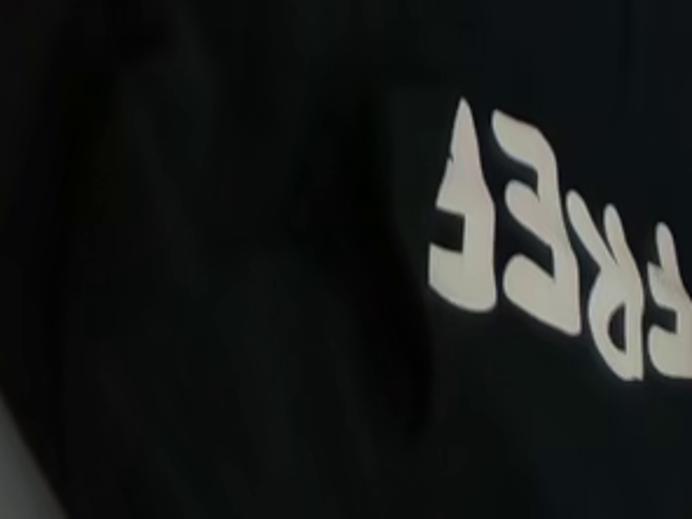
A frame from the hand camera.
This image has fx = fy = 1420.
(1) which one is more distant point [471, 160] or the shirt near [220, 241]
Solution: point [471, 160]
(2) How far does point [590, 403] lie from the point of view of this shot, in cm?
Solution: 34.1 centimeters
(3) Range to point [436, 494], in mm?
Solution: 269 millimeters
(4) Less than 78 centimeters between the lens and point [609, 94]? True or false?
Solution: true
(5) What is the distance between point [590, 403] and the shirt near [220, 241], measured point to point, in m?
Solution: 0.145 meters
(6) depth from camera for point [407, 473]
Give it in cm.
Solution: 26.1 centimeters
